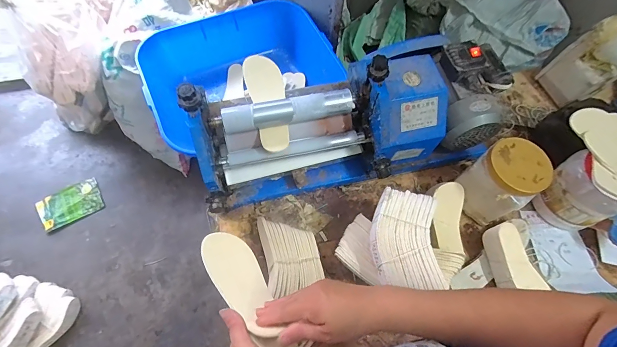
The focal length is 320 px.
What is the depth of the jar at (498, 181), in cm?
67.2
